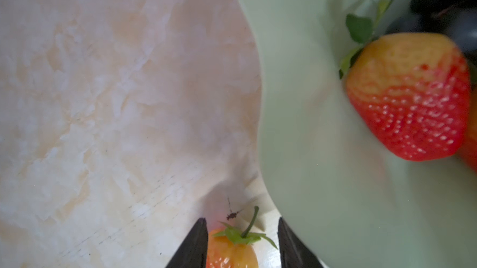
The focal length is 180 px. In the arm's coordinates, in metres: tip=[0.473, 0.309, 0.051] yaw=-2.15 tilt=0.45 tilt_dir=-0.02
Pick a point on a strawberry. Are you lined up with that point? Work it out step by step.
Strawberry: pixel (409, 84)
Going straight down, the gripper lands at: (252, 195)
Gap right in the picture ≈ 0.076 m
Gap up in the picture ≈ 0.068 m
Picture right, in the arm's axes = (cos(yaw), sin(yaw)) = (cos(-2.15), sin(-2.15)) = (-0.547, -0.837)
Picture up, in the arm's axes = (-sin(yaw), cos(yaw)) = (0.837, -0.547)
Move = gap right × picture right + gap up × picture up = 0.076 × (-0.547, -0.837) + 0.068 × (0.837, -0.547) = (0.015, -0.101) m
New position = tip + move = (0.473, 0.309) + (0.015, -0.101) = (0.488, 0.208) m
Distance to move = √(0.015² + (-0.101)²) = 0.102 m
Lined up (within 0.02 m)? 0.102 ≥ 0.02, so no
